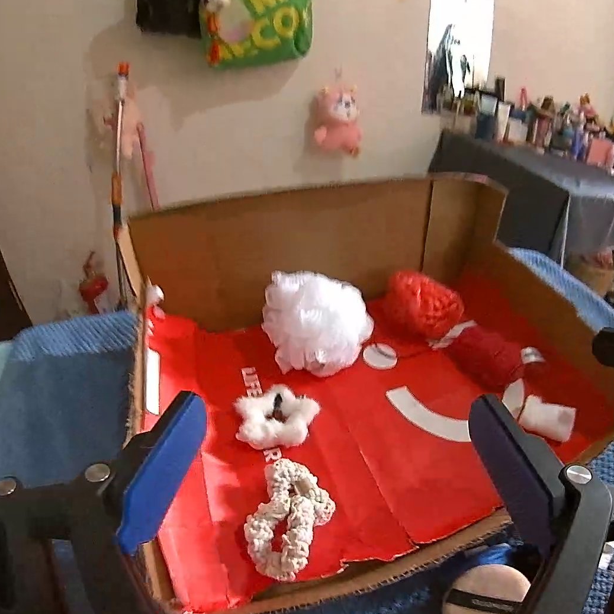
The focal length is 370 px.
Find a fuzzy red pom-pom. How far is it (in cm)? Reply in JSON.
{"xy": [426, 308], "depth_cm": 32.7}
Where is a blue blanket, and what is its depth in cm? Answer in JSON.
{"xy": [60, 407], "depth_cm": 25.4}
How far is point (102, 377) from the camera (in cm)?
29.1
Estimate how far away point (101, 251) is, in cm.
118.3
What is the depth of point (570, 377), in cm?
28.1
